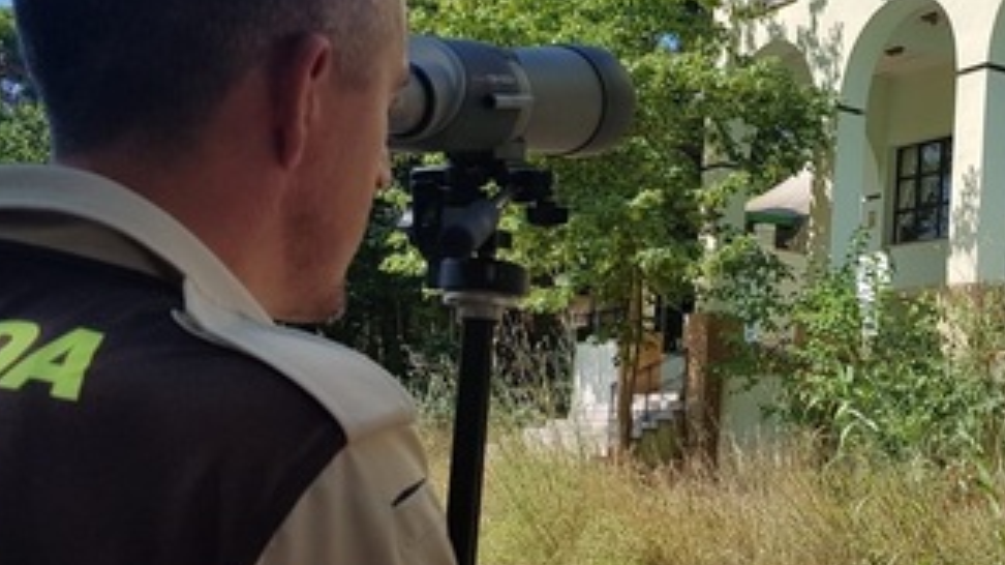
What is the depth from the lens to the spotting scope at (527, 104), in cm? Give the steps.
Edge pixels: (397, 93), (637, 107)
Physical size across the line of sight ≈ 33.8 cm
Apparent size = sqrt((637 - 397)^2 + (107 - 93)^2) = 240 px
Focal length ≈ 1520 px
Distance = focal length * physical size / apparent size = 1520 * 33.8 / 240 = 214.1 cm
